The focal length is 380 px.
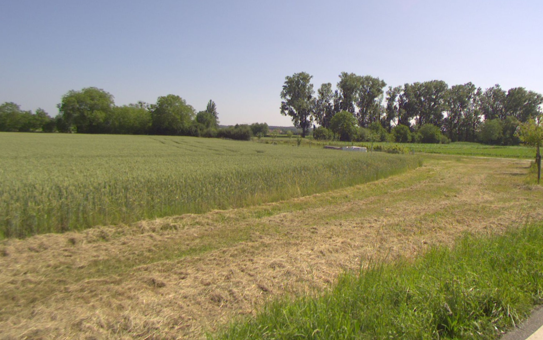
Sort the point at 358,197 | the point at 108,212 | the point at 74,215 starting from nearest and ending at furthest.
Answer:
the point at 74,215 → the point at 108,212 → the point at 358,197

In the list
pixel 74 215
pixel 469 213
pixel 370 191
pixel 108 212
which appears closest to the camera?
pixel 74 215

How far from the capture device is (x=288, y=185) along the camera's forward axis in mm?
12872

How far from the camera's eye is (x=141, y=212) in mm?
9047

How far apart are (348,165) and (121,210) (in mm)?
10666

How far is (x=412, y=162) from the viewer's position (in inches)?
1020

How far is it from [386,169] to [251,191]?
1087 cm

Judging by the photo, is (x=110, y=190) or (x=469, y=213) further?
(x=469, y=213)

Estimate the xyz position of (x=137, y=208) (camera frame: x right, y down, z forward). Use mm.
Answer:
(-3017, 840, 9042)

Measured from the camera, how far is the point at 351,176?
1652cm

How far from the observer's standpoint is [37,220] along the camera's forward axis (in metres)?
7.77

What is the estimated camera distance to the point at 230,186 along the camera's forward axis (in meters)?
11.3

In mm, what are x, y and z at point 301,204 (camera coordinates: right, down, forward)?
(908, 975, 11467)

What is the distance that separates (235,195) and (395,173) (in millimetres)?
12096

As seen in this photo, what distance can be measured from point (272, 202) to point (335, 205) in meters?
1.92

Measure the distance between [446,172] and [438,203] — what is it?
1278 centimetres

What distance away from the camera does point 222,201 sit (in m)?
10.8

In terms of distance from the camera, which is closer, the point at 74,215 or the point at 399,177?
the point at 74,215

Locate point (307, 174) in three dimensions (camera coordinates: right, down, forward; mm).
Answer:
(1392, 156, 14426)

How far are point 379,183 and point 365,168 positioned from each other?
6.39ft

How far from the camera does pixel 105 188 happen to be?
9628 mm

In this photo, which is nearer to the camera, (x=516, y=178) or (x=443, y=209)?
(x=443, y=209)

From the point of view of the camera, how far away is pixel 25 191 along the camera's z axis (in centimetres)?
847
